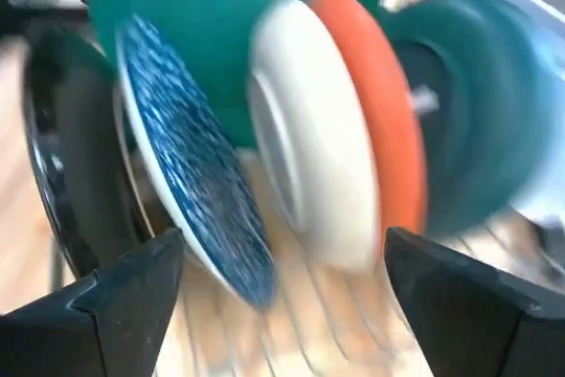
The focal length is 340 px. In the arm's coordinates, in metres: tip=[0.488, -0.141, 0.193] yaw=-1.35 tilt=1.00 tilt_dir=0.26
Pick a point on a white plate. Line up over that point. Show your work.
White plate: at (312, 136)
Where the gripper would land: (293, 356)
Gap right in the image ≈ 0.013 m
Gap up in the image ≈ 0.076 m
Image right, in the arm's axes = (cos(yaw), sin(yaw)) = (cos(-1.35), sin(-1.35)) = (0.219, -0.976)
Image up, in the arm's axes = (-sin(yaw), cos(yaw)) = (0.976, 0.219)
Move = gap right × image right + gap up × image up = 0.013 × (0.219, -0.976) + 0.076 × (0.976, 0.219) = (0.077, 0.004) m
Target = tip + move = (0.488, -0.141) + (0.077, 0.004) = (0.565, -0.137) m
Length of the move = √(0.077² + 0.004²) = 0.077 m
Lined up already (within 0.02 m)? 0.077 ≥ 0.02, so no
